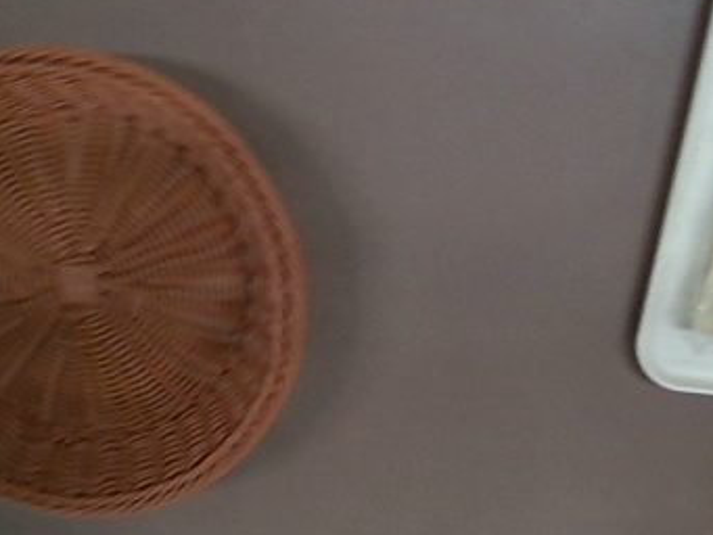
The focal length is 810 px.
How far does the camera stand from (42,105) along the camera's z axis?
1.566 ft

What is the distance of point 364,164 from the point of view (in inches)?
19.65

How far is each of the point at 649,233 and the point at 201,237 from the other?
27.5cm

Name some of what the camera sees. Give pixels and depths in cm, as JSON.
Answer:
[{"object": "round reddish-brown basket", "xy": [65, 278], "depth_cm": 50.9}]

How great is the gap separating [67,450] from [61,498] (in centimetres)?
3.6

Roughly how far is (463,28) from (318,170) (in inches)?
4.65

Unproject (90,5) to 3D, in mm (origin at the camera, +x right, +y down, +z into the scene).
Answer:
(-158, -156, 475)

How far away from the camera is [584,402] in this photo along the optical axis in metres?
0.541

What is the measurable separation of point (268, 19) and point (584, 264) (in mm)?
244

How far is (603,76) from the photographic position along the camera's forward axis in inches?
19.01

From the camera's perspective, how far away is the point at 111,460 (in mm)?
528

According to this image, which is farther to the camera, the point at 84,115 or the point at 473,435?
the point at 473,435

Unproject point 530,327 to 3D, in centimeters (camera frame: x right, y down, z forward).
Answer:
(11.1, 3.8, 52.7)

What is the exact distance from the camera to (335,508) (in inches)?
22.34

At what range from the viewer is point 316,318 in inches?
20.76

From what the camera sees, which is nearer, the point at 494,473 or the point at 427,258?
the point at 427,258

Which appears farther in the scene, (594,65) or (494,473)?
(494,473)

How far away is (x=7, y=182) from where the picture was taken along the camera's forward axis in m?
0.494
